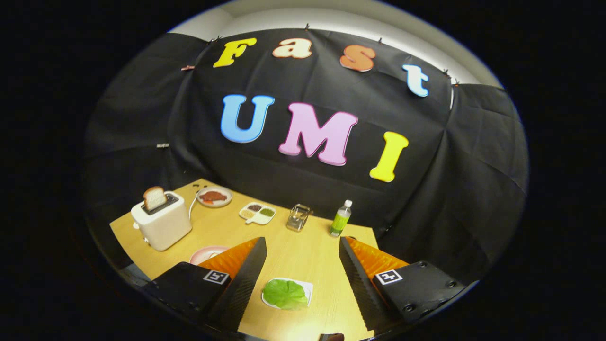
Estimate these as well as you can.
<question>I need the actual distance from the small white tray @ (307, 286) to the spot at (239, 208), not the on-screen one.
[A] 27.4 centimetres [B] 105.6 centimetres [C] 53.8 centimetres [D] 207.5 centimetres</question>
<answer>C</answer>
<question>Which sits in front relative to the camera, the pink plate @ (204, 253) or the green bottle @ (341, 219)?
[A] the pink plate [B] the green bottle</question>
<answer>A</answer>
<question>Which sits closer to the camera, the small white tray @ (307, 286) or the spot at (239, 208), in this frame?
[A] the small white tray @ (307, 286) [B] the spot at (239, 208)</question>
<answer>A</answer>
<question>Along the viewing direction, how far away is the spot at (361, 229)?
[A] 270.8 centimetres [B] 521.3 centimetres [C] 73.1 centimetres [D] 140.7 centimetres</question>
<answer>C</answer>
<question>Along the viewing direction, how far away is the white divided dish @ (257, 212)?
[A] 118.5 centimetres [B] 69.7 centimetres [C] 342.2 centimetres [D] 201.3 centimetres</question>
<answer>B</answer>
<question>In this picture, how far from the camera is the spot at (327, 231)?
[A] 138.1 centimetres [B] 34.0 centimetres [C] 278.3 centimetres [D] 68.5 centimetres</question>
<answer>D</answer>
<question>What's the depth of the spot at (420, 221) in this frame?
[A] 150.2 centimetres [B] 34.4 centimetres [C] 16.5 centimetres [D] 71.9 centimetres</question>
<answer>D</answer>
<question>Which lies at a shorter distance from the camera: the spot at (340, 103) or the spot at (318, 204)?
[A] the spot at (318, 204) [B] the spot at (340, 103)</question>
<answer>B</answer>
